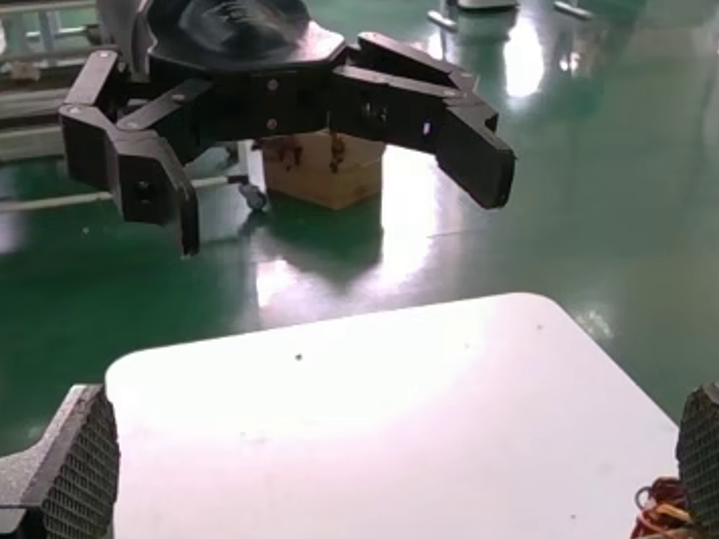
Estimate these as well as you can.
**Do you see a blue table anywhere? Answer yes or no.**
No.

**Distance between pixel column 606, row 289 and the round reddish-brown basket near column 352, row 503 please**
I can't tell, because I don't see any round reddish-brown basket.

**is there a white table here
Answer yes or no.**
Yes.

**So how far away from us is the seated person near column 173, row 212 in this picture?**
The camera can't see the seated person from here.

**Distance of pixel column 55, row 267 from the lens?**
About 2.67 metres.

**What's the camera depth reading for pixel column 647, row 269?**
About 2.53 metres.

